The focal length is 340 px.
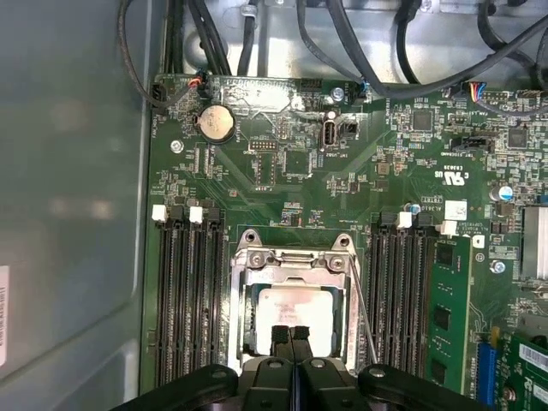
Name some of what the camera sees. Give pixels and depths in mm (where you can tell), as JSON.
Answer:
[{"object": "green memory module", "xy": [446, 317], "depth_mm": 180}, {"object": "thin wire locking lever", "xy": [366, 320]}, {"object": "cpu cover", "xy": [292, 260], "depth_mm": 196}]

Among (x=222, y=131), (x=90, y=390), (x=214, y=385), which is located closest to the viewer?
(x=214, y=385)

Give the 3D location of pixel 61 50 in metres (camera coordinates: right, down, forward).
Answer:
(-0.074, -0.056, 0.118)

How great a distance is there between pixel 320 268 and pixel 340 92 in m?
0.105

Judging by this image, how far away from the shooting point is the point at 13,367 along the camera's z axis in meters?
0.105

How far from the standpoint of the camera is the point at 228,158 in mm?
203

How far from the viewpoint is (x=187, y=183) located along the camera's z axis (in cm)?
20.3

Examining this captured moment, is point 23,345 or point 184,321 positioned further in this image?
point 184,321

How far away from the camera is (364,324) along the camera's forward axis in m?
0.200

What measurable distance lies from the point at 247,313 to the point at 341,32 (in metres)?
0.155

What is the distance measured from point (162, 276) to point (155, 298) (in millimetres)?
14

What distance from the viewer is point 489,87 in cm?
20.3

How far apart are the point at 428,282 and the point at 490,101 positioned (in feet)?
0.380

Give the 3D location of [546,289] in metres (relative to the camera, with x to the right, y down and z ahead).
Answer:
(0.164, 0.048, 0.200)

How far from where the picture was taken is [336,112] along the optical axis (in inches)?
7.98

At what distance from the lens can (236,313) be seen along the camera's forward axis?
20.0 cm

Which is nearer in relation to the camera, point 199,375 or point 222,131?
point 199,375

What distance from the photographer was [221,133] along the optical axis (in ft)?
0.646
